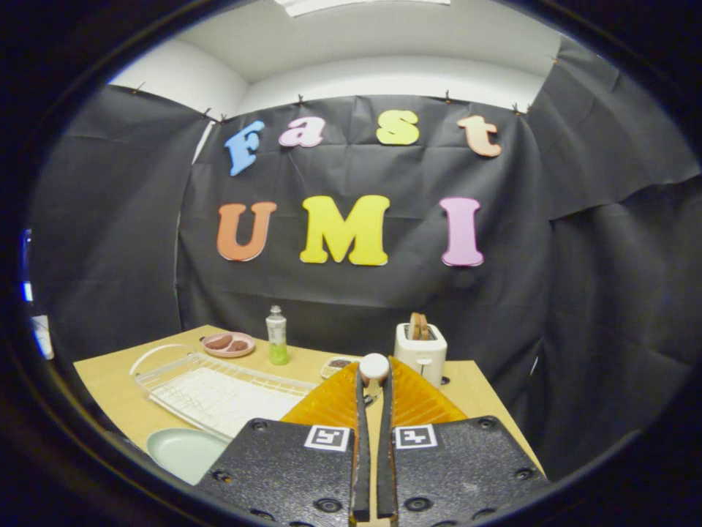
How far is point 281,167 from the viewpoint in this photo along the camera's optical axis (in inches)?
37.97

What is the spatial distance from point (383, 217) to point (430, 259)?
10.21 inches

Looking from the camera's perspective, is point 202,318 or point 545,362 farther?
point 202,318

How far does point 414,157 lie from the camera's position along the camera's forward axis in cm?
87.9

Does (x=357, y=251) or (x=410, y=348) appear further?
(x=357, y=251)

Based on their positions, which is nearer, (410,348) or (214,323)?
(410,348)

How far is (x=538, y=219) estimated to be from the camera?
731mm

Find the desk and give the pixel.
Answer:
[112,395]

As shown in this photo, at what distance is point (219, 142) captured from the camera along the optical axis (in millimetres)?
1013

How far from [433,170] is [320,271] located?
2.155 feet

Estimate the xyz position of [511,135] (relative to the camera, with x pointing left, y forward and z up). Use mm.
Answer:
(-731, 749, 716)

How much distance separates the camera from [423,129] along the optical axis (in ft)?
2.852

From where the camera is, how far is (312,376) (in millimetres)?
608

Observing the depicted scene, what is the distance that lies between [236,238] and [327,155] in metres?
0.584

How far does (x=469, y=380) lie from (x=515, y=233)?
66.4cm

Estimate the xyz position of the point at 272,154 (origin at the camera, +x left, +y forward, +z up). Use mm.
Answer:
(392, 976, 602)

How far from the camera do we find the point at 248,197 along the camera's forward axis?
0.981m

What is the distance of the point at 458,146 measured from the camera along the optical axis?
0.833 metres
